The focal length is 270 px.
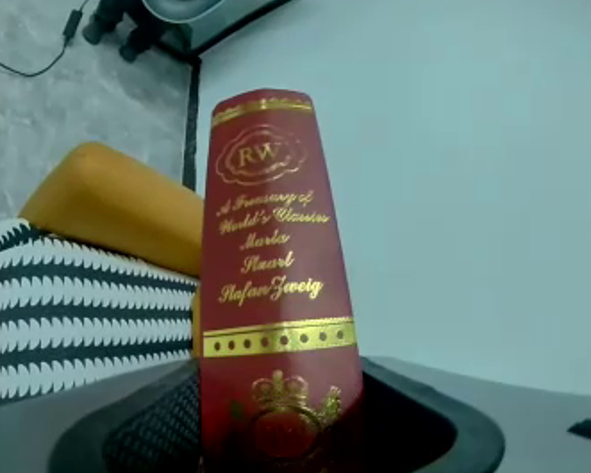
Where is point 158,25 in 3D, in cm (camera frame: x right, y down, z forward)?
(-61.6, -97.4, 94.9)

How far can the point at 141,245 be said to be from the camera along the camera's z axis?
0.430m

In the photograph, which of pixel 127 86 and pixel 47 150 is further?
pixel 127 86

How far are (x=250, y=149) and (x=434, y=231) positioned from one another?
742 millimetres

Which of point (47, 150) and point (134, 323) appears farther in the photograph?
point (47, 150)

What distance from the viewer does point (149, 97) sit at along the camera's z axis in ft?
3.487

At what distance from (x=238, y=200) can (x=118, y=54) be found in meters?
1.393

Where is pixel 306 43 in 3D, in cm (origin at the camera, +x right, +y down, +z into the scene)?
(6.4, -92.3, 112.5)

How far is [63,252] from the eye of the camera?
13.31 inches

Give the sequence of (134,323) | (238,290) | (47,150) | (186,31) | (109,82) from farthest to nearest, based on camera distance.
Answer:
(186,31) → (109,82) → (47,150) → (134,323) → (238,290)

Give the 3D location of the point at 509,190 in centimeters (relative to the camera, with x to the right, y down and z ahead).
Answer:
(61.1, -12.8, 66.0)

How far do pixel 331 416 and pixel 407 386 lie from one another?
2.8 cm

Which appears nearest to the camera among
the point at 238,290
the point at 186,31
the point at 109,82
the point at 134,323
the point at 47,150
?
the point at 238,290

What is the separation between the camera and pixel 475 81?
30.62 inches

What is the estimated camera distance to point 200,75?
1.383m

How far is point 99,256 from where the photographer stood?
1.295 ft

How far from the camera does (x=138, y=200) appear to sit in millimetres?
344

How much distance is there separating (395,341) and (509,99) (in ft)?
2.817

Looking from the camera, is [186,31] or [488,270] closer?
[488,270]

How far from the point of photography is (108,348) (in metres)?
0.354

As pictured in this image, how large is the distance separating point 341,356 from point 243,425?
44 mm

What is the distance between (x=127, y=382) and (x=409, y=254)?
2.495ft

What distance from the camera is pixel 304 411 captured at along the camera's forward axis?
83 millimetres
